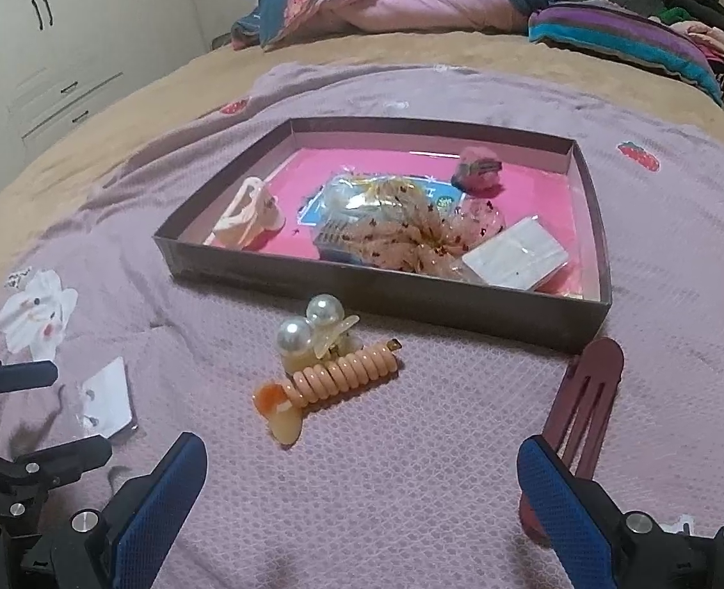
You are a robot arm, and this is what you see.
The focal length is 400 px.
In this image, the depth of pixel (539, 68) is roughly 67 cm.
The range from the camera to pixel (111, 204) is 41 cm.
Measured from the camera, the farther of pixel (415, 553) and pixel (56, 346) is pixel (56, 346).
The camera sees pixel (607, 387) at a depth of 17 cm.
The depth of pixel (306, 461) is 17 cm.
